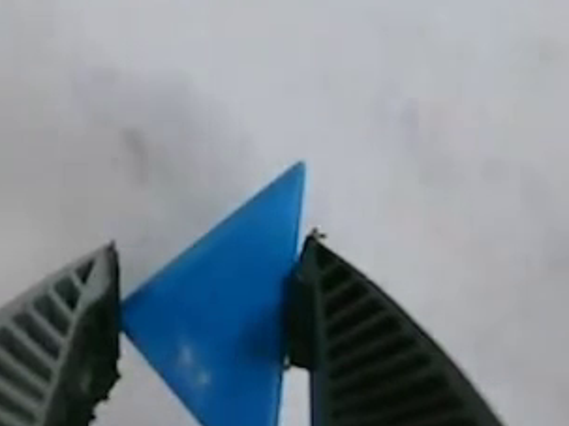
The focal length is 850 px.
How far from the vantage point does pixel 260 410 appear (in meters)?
0.12

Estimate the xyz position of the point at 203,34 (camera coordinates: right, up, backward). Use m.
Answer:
(-0.012, 0.028, -0.130)

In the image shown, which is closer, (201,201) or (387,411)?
(387,411)

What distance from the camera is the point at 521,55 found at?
0.452 ft

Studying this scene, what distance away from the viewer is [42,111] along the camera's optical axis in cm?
13.1

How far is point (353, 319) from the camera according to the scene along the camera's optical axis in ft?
0.36

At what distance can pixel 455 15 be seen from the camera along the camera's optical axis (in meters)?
0.13

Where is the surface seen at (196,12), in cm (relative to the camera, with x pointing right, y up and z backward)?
(-1.3, 3.1, -12.8)

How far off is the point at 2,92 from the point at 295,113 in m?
0.05

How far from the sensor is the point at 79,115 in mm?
133

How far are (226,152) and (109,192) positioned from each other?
20 mm

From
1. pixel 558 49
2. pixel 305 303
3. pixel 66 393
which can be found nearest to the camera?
pixel 66 393

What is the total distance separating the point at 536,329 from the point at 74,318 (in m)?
0.09

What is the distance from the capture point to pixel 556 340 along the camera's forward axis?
16.0 cm

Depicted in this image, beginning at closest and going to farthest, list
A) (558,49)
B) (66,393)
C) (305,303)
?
1. (66,393)
2. (305,303)
3. (558,49)

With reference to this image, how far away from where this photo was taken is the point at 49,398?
0.307 ft

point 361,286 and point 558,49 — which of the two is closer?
point 361,286

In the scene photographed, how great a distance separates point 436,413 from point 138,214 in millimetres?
63

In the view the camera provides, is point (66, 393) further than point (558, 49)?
No

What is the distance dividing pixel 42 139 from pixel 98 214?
1.6 cm

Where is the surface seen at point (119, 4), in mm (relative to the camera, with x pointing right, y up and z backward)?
(-25, 32, -126)

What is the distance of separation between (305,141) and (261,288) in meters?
0.03

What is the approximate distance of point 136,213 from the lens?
14.1 centimetres
